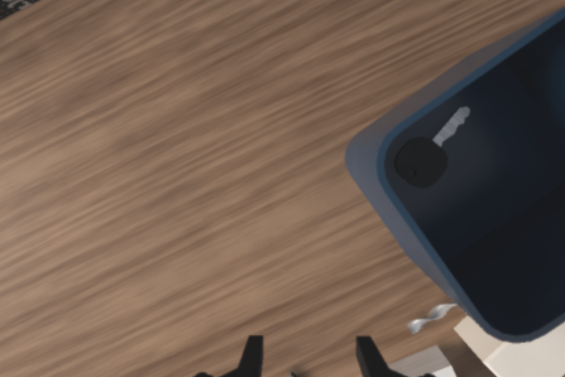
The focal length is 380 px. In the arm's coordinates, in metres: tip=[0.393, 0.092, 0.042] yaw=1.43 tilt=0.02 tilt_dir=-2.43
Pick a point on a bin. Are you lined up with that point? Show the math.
Bin: pixel (541, 166)
Going straight down, the gripper lands at: (305, 294)
Gap right in the image ≈ 0.136 m
Gap up in the image ≈ 0.078 m
Image right, in the arm's axes = (cos(yaw), sin(yaw)) = (cos(1.43), sin(1.43)) = (0.140, 0.990)
Image up, in the arm's axes = (-sin(yaw), cos(yaw)) = (-0.990, 0.140)
Move = gap right × image right + gap up × image up = 0.136 × (0.140, 0.990) + 0.078 × (-0.990, 0.140) = (-0.058, 0.146) m
Target = tip + move = (0.393, 0.092) + (-0.058, 0.146) = (0.335, 0.238) m
Distance to move = √((-0.058)² + 0.146²) = 0.157 m
Lined up (within 0.02 m)? 0.157 ≥ 0.02, so no
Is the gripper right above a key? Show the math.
Key: pixel (427, 153)
Going straight down, the gripper lands at: (305, 294)
Gap right in the image ≈ 0.070 m
Gap up in the image ≈ 0.086 m
Image right, in the arm's axes = (cos(yaw), sin(yaw)) = (cos(1.43), sin(1.43)) = (0.140, 0.990)
Image up, in the arm's axes = (-sin(yaw), cos(yaw)) = (-0.990, 0.140)
Move = gap right × image right + gap up × image up = 0.070 × (0.140, 0.990) + 0.086 × (-0.990, 0.140) = (-0.075, 0.081) m
Target = tip + move = (0.393, 0.092) + (-0.075, 0.081) = (0.318, 0.173) m
Distance to move = √((-0.075)² + 0.081²) = 0.110 m
Lined up (within 0.02 m)? 0.110 ≥ 0.02, so no
